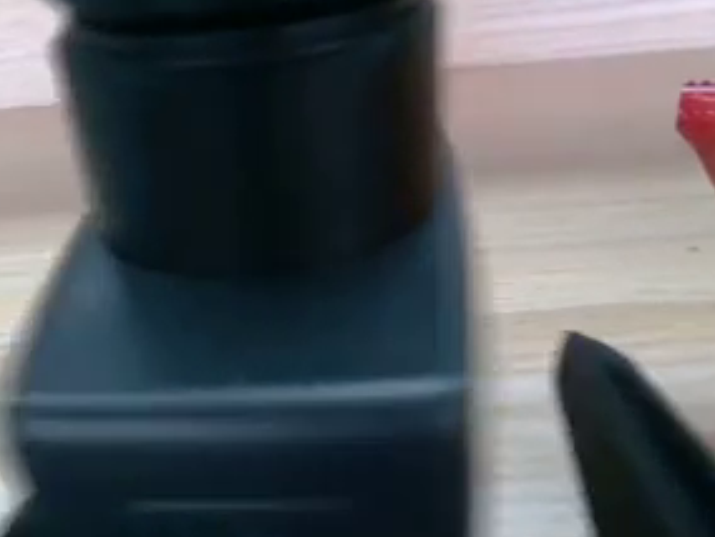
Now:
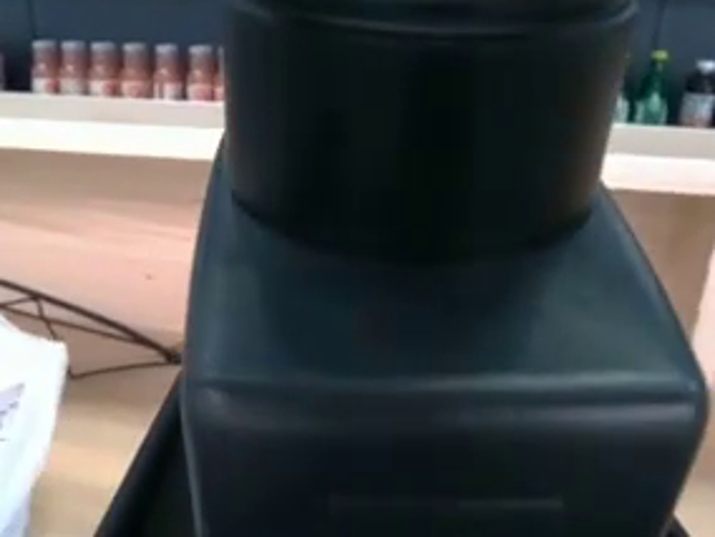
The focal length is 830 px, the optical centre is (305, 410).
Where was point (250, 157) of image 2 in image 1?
on the gripper
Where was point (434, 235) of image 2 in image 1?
on the gripper
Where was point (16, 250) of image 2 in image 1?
out of view
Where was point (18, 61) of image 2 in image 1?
out of view
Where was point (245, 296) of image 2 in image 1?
on the gripper
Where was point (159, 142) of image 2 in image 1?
out of view
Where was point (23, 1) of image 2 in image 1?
out of view
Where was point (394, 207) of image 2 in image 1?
on the gripper
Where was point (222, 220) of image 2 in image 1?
on the gripper
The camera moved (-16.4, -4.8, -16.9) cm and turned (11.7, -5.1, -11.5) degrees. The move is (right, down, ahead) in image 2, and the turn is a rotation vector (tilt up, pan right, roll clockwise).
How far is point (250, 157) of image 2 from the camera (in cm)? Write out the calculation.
Match in image 1: it moves with the camera, so can't triangulate
Depth by eye ≈ 6.7 cm
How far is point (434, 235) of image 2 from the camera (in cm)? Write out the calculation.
Match in image 1: it moves with the camera, so can't triangulate
Depth by eye ≈ 6.3 cm
